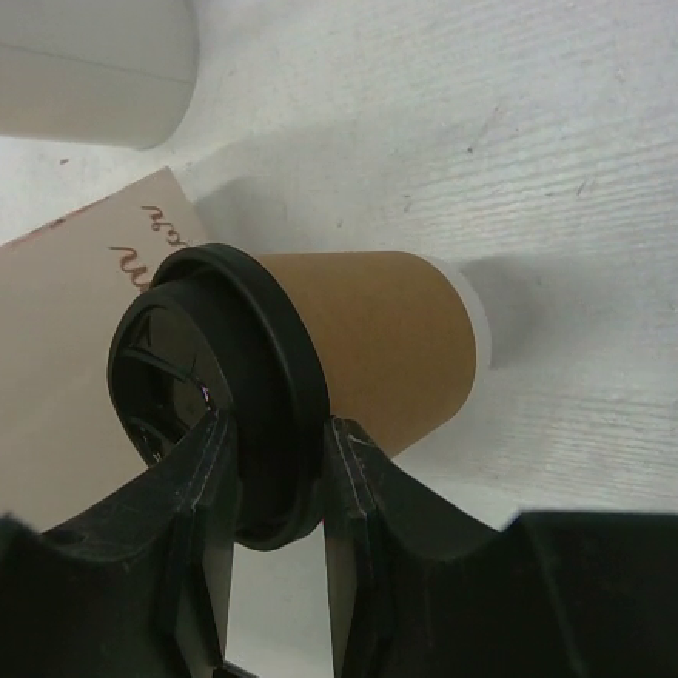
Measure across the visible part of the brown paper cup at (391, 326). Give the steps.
Physical span: about 6.0 cm
Edge pixels: (356, 253), (439, 425)
Apparent span = sqrt((439 - 356)^2 + (425 - 253)^2) = 191 px
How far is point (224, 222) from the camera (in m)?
0.34
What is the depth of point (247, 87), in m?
0.32
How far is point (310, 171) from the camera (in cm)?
29.5
